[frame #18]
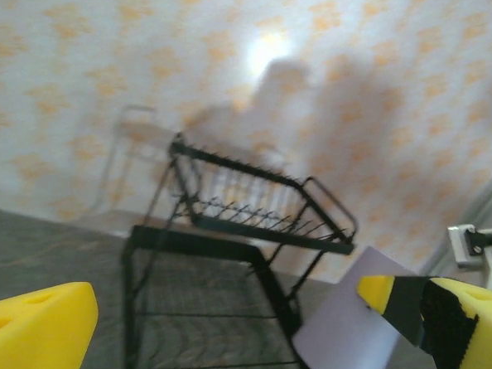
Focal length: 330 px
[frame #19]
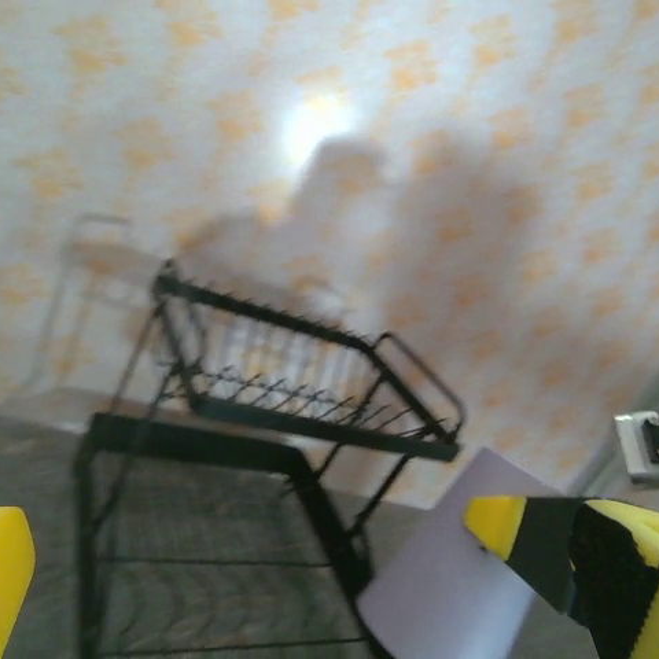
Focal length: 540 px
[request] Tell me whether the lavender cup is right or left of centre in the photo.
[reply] Right
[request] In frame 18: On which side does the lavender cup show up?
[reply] Right
